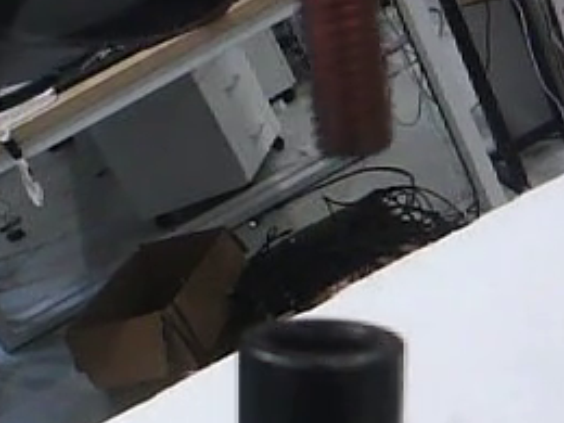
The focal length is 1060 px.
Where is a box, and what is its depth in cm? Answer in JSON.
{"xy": [152, 326], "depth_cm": 203.5}
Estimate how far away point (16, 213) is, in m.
3.960
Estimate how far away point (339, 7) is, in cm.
10.3
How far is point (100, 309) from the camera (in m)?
2.185
